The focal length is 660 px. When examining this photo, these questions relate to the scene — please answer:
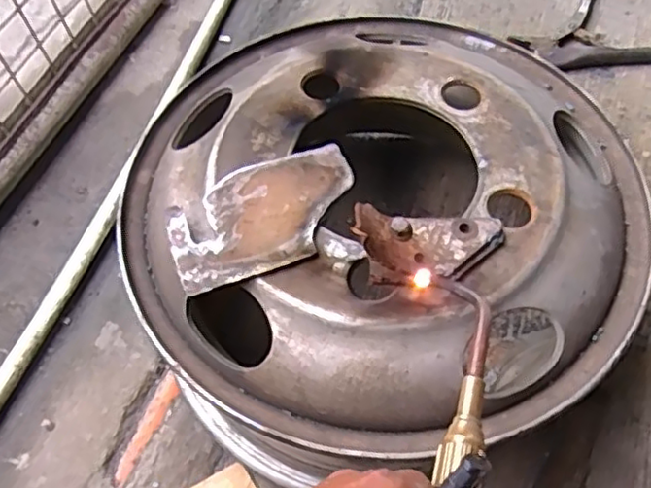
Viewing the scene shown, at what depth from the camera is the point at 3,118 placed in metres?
0.78

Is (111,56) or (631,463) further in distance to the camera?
(111,56)

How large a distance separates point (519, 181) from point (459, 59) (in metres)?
0.14

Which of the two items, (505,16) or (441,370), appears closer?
(441,370)

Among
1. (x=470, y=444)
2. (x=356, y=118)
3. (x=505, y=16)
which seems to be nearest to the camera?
(x=470, y=444)

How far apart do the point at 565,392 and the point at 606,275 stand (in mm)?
99

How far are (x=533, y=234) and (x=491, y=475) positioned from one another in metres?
0.25

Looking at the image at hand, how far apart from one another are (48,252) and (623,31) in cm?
80.0

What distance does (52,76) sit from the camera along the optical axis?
32.65 inches

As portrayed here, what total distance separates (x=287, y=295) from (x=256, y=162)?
0.12 meters

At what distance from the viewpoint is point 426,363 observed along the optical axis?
44.7cm

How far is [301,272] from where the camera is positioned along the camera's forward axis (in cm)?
47.1

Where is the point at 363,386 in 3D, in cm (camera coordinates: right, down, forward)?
(2.6, 9.7, 44.6)

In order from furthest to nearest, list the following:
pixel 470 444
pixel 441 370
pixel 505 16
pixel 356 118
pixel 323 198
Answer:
1. pixel 505 16
2. pixel 356 118
3. pixel 323 198
4. pixel 441 370
5. pixel 470 444

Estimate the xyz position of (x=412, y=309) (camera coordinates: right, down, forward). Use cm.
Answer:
(6.0, 4.5, 45.4)

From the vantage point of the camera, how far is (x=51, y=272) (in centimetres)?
74.0

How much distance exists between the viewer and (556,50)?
0.87 meters

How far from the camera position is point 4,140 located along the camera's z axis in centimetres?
78.0

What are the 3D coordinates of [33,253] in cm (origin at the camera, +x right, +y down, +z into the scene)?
(-34.1, 1.1, 76.5)

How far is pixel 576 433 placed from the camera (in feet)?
1.99

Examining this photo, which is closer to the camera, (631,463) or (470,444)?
(470,444)

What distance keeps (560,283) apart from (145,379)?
1.321 feet

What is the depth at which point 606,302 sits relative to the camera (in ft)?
1.60
